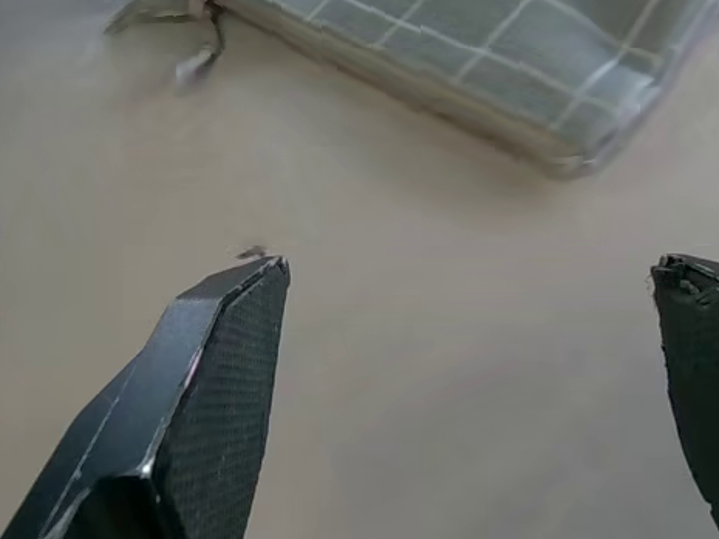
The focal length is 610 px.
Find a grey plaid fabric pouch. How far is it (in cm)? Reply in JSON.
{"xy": [529, 19], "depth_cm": 23.3}
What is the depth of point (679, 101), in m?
0.215
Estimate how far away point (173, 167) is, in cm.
22.0
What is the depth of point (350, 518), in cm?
11.4
